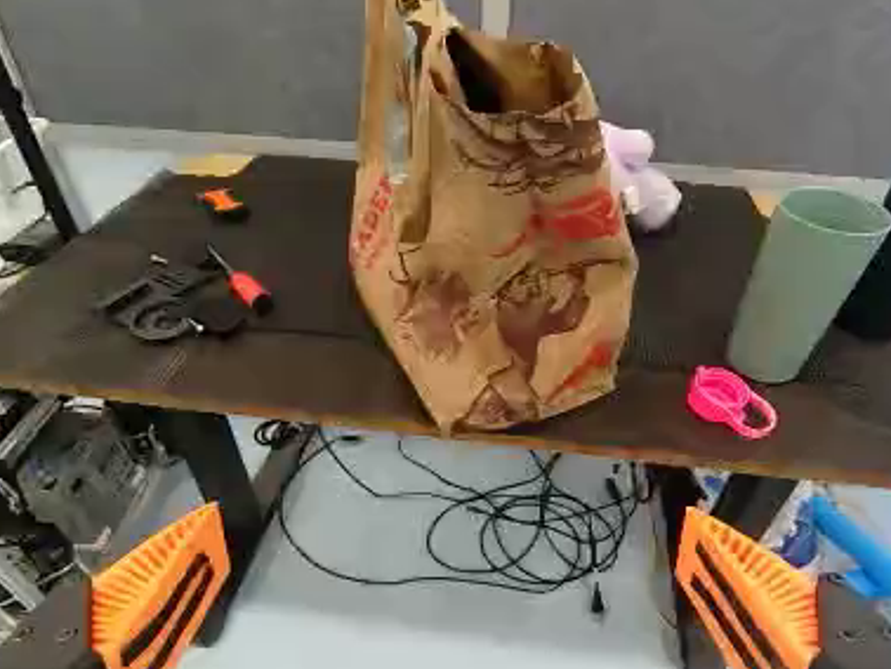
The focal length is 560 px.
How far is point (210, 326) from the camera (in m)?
0.61
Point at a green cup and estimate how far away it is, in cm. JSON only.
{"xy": [826, 232], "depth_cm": 45.3}
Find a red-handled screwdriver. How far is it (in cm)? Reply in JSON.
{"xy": [251, 290], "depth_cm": 63.6}
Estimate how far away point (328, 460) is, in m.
1.34
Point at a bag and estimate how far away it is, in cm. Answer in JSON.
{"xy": [491, 255], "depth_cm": 47.3}
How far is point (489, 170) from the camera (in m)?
0.41
